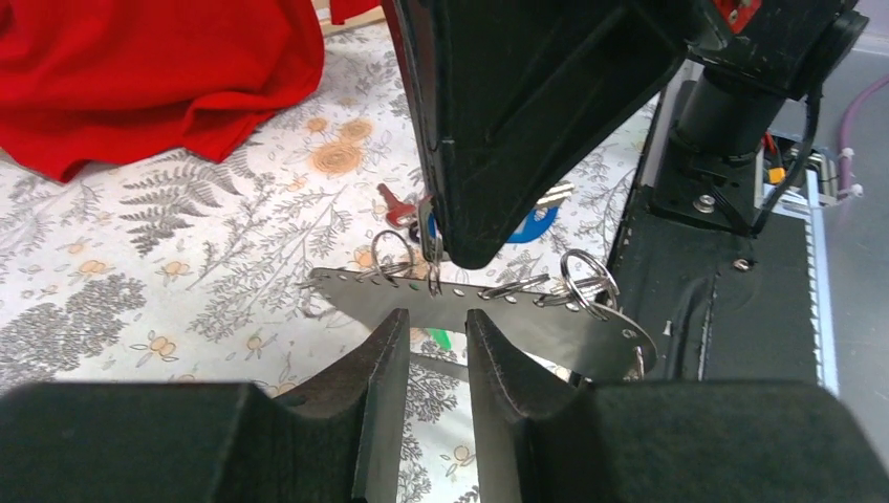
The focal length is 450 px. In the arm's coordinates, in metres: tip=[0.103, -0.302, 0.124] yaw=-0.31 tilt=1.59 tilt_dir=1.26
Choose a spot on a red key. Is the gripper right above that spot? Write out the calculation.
Red key: pixel (403, 212)
Where the gripper would land: (440, 312)
Gap right in the picture ≈ -0.031 m
Gap up in the picture ≈ 0.168 m
Picture right, in the arm's axes = (cos(yaw), sin(yaw)) = (cos(-0.31), sin(-0.31)) = (0.952, -0.305)
Picture up, in the arm's axes = (-sin(yaw), cos(yaw)) = (0.305, 0.952)
Move = gap right × picture right + gap up × picture up = -0.031 × (0.952, -0.305) + 0.168 × (0.305, 0.952) = (0.022, 0.169) m
Goal = tip + move = (0.103, -0.302) + (0.022, 0.169) = (0.125, -0.133) m
Distance to move = √(0.022² + 0.169²) = 0.170 m
Lined up (within 0.02 m)? 0.170 ≥ 0.02, so no
